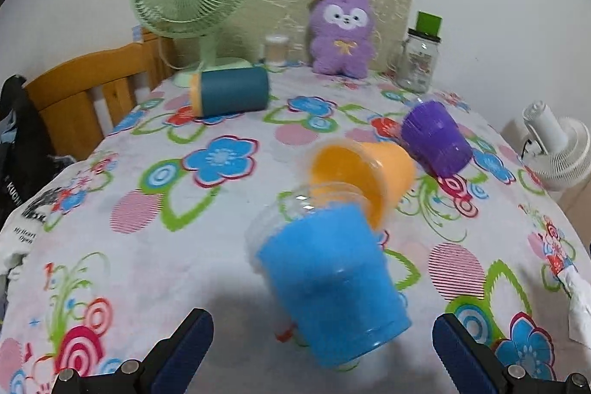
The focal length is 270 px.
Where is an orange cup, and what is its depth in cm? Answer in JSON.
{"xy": [382, 168], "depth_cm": 15.9}
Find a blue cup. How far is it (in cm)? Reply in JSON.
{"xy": [324, 264], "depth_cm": 11.6}
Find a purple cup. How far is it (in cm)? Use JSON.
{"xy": [432, 136], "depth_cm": 25.4}
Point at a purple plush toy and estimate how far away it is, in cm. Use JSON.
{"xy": [341, 21], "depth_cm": 40.7}
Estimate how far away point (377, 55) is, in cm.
53.7
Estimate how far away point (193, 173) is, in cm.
24.1
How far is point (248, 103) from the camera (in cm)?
32.0
